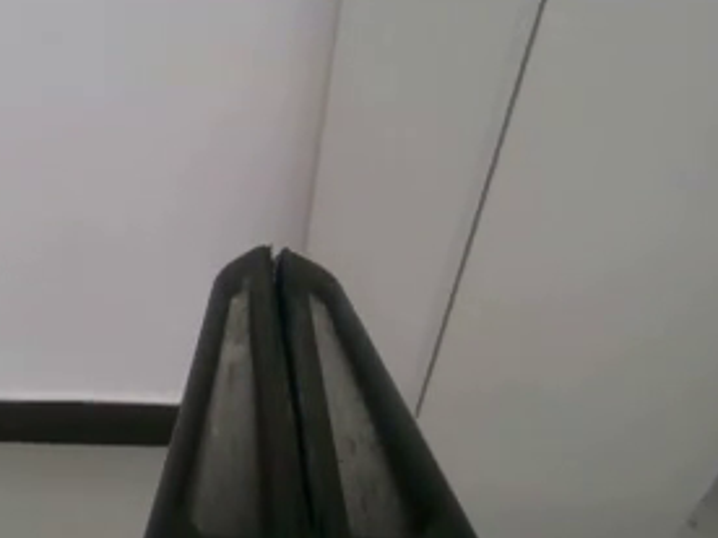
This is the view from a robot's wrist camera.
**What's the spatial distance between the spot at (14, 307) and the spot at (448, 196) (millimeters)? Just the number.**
439

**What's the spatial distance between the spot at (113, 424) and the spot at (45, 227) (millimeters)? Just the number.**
218

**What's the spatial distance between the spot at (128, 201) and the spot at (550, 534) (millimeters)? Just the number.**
361

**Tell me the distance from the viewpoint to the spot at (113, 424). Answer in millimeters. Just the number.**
746

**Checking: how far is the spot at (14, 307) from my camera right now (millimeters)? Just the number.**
657

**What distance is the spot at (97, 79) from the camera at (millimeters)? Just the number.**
553

